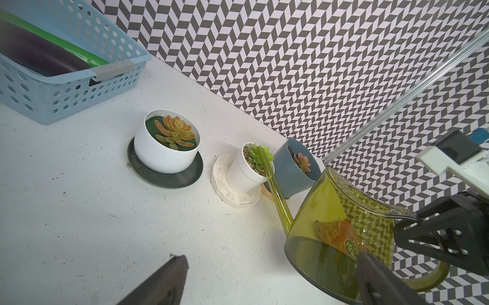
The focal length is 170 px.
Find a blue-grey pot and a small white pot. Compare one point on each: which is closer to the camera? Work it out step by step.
Blue-grey pot: at (294, 181), depth ≈ 44.7 cm
Small white pot: at (165, 160), depth ≈ 29.1 cm
Depths: 29.1 < 44.7
Closer: small white pot
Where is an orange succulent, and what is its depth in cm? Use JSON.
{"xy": [179, 131], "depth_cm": 30.2}
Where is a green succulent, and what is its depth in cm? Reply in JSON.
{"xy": [252, 156], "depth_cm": 38.5}
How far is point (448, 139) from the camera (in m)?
0.204
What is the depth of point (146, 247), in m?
0.244
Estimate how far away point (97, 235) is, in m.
0.220
